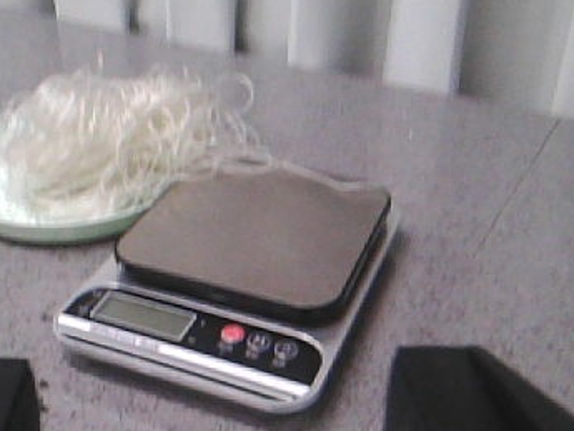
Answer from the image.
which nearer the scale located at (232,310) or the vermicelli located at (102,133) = The scale.
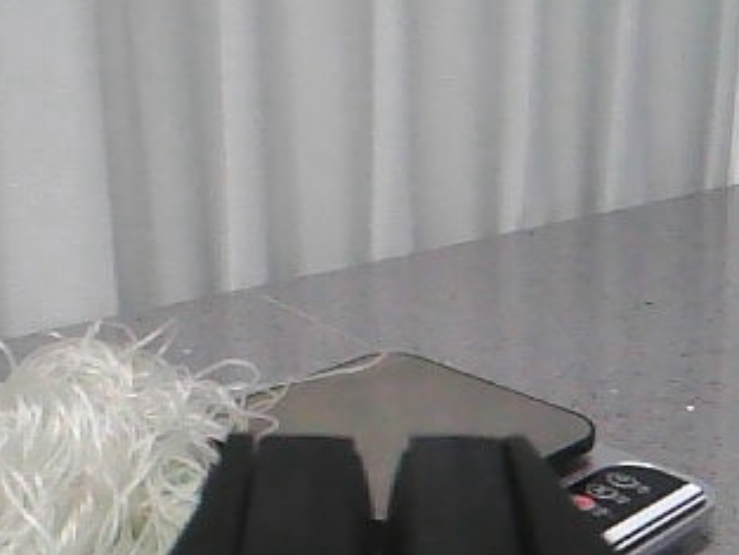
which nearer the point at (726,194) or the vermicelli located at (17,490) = The vermicelli located at (17,490).
